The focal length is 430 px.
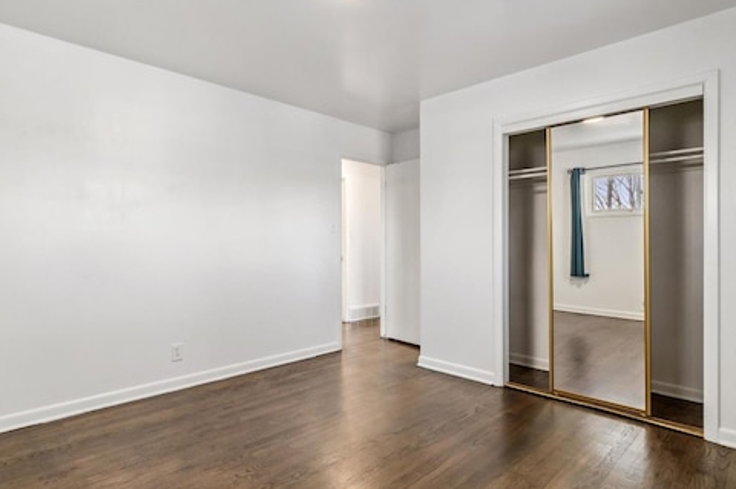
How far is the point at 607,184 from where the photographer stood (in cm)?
332

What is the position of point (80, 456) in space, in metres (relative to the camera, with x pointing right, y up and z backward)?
(-1.69, -1.24, -2.41)

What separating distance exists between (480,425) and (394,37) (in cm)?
271

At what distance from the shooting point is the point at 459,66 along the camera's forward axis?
3.49m

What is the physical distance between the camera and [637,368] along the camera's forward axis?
323 cm

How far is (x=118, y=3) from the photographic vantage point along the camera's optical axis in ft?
8.03

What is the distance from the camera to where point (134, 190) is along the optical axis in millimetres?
3267

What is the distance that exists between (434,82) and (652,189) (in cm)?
195

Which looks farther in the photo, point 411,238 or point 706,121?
point 411,238

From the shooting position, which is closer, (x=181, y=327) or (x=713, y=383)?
(x=713, y=383)

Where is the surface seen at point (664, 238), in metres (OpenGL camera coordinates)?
(2.33, 0.05, -3.54)

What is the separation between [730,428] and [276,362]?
345cm

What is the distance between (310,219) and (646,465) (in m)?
3.37

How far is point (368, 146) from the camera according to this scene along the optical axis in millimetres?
5307

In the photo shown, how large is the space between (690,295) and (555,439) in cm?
169

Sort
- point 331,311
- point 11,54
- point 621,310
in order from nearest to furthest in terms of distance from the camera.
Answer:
1. point 11,54
2. point 621,310
3. point 331,311

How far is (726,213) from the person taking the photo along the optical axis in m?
2.74

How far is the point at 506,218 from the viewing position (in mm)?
3765

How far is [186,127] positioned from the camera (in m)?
3.58

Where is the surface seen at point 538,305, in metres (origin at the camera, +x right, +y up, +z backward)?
(1.59, -0.57, -4.12)

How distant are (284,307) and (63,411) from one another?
2.01 metres

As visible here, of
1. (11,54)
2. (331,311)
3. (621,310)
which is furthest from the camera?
(331,311)

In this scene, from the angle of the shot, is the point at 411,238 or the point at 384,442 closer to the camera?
the point at 384,442
